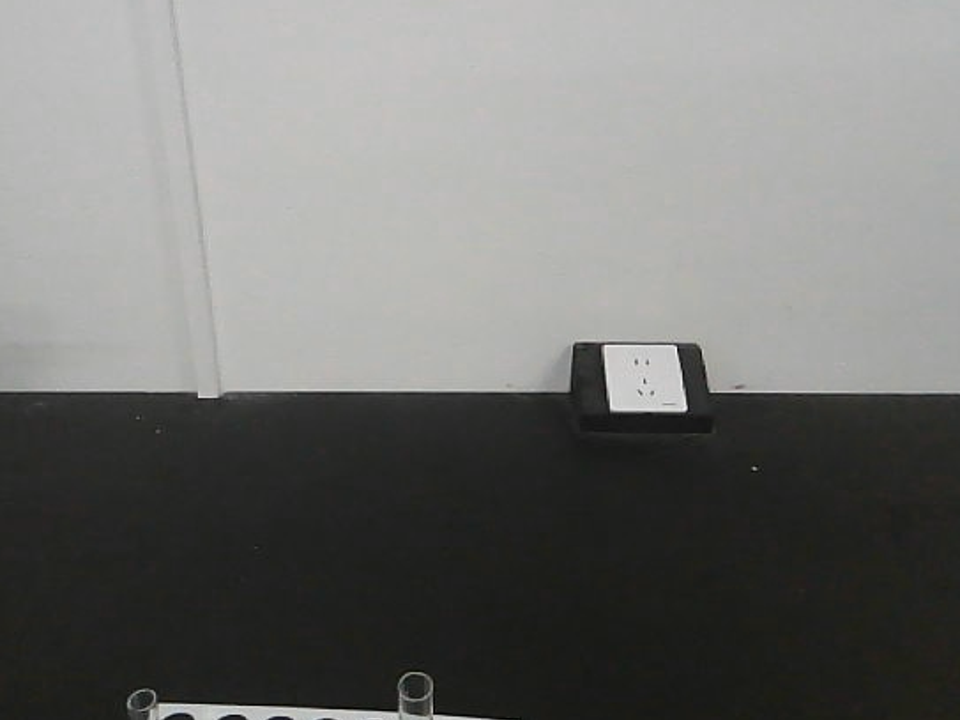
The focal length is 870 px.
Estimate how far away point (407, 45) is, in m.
0.884
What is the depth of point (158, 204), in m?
0.960
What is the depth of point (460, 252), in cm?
98.0
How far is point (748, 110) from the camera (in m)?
0.918
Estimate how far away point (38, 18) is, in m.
0.880
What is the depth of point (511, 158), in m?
0.937
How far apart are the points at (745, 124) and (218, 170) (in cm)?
56.5
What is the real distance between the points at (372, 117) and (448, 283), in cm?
20.6
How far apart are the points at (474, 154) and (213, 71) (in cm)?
28.5
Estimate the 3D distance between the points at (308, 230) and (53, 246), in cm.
29.4
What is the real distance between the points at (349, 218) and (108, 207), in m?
0.268
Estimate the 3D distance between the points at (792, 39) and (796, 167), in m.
0.135
